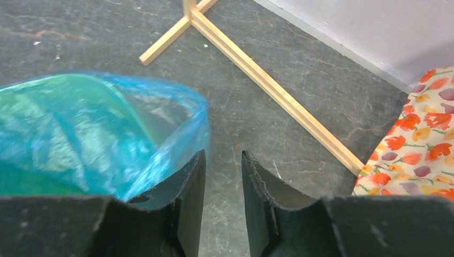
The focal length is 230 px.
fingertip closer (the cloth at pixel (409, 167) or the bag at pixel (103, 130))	The bag
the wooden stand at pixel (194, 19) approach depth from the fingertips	37.5cm
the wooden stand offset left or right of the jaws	Left 6.0cm
